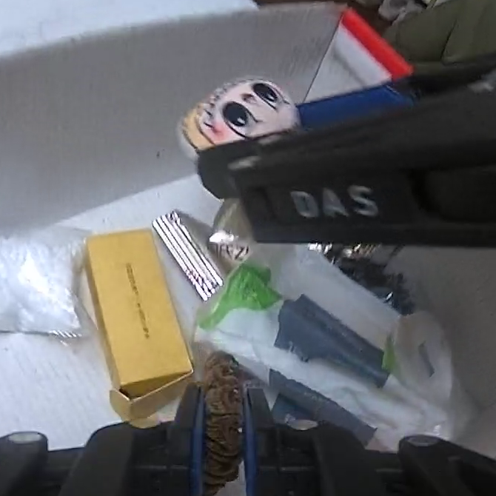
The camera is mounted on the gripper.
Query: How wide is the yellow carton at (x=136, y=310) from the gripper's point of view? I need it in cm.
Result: 3.2 cm
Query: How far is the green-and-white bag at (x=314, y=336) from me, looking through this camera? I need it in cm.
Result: 19.8 cm
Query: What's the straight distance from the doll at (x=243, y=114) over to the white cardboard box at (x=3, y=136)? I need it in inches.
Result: 3.8 in
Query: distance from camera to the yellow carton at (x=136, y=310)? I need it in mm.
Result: 224 mm
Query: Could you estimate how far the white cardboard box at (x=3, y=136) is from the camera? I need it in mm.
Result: 205 mm
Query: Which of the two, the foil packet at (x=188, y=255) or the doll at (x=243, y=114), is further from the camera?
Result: The foil packet
